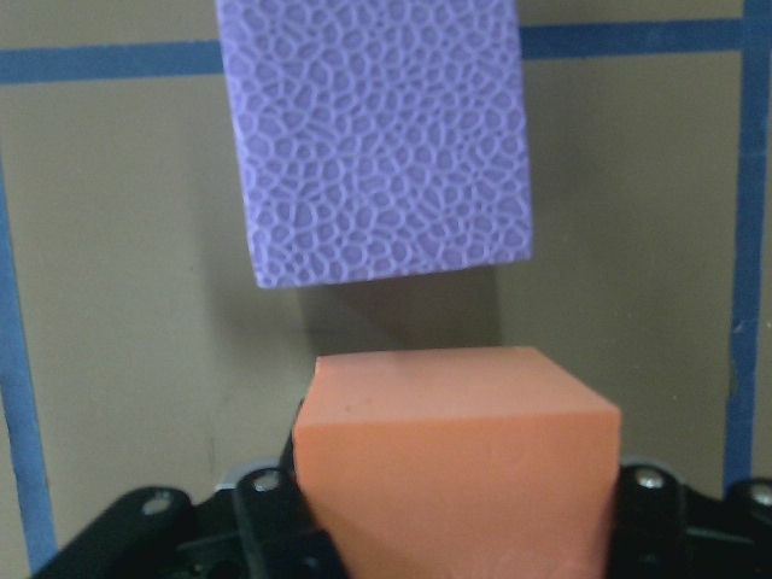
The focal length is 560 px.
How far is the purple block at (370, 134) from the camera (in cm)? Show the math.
Actual span ≈ 5.7 cm
Opposite edges: (236, 145), (525, 123)
Apparent span = √((525 − 236)² + (145 − 123)²) = 290 px
Depth = focal length × actual span ÷ apparent span = 560 × 5.7 ÷ 290 = 11.0 cm
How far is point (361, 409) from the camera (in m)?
0.113
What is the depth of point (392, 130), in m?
0.112
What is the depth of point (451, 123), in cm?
11.2
